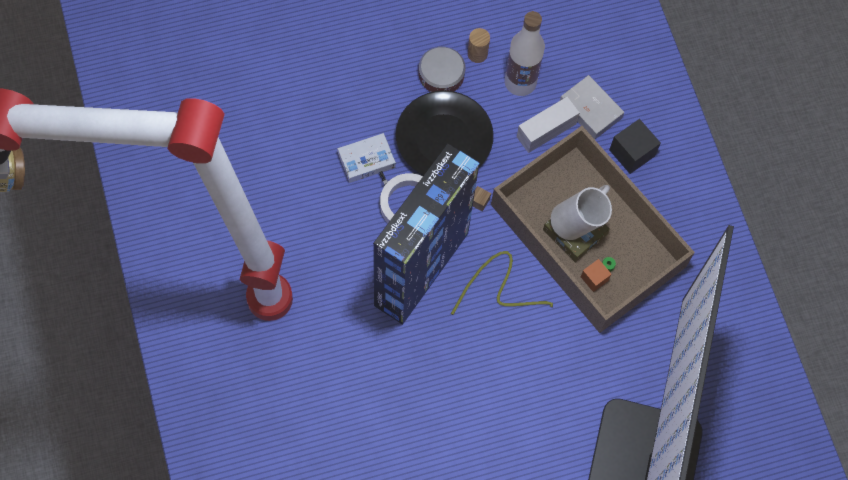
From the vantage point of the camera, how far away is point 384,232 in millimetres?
2214

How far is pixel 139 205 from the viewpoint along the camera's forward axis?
100.42 inches

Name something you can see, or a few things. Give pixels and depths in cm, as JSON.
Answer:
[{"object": "box", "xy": [594, 107], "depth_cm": 261.3}, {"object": "can", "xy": [441, 69], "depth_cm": 262.4}]

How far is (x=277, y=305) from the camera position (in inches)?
96.68

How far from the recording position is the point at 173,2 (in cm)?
269.7

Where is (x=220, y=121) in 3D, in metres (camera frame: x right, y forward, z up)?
(-0.264, 1.879, 0.154)

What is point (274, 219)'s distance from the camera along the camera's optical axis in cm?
254.9

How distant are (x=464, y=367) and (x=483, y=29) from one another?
621 mm

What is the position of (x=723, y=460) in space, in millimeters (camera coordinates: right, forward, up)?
(501, 2418, -369)

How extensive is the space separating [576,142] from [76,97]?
1.393 meters

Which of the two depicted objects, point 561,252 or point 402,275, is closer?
point 402,275

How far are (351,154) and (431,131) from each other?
0.155m

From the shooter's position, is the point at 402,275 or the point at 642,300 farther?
the point at 642,300

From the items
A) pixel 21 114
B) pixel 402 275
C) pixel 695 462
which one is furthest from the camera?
pixel 695 462

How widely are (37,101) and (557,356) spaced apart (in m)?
1.577

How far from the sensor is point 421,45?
2679 millimetres

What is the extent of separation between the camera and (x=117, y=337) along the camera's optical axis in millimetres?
3224

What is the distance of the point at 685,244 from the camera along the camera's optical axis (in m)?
2.473
